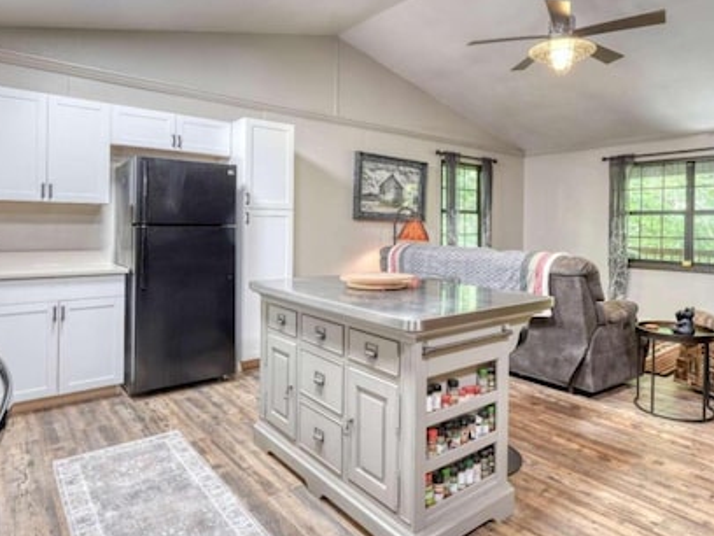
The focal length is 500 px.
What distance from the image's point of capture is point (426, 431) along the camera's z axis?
1.89 meters

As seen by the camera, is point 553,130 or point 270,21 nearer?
point 270,21

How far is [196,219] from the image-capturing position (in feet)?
12.6

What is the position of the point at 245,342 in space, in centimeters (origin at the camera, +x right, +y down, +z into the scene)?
(-91, 60, 438)

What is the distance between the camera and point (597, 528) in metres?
2.07

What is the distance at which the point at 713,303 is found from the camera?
5346mm

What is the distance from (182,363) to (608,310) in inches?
124

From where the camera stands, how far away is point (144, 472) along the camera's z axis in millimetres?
2699

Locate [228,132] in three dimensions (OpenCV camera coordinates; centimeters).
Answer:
(-110, -119, 439)

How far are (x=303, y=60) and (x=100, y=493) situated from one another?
409 cm

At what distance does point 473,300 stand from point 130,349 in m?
2.68

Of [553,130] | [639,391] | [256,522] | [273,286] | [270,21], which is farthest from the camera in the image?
[553,130]

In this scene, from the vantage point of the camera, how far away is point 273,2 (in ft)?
12.4

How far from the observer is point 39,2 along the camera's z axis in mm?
3110

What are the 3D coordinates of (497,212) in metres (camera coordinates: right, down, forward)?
(2.06, -0.81, 6.99)

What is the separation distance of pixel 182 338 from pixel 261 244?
1009mm

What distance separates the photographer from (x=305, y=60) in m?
5.06

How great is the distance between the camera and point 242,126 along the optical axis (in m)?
4.28

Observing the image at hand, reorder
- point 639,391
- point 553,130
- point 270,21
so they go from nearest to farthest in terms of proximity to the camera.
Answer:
1. point 639,391
2. point 270,21
3. point 553,130

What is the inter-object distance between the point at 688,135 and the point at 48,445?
6.56 m

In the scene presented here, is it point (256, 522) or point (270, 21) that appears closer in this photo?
point (256, 522)

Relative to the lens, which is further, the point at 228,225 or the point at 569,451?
the point at 228,225

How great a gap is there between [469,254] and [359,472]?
2.26 metres
